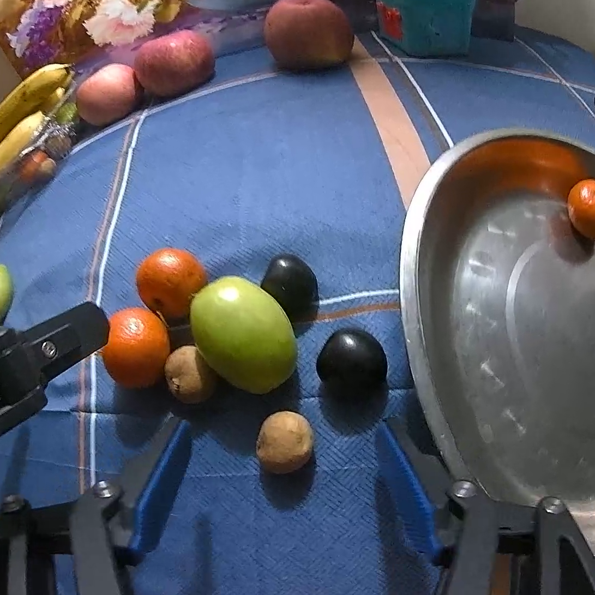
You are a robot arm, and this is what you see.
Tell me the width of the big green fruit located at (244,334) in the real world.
5.0 cm
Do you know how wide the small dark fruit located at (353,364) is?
2.9 cm
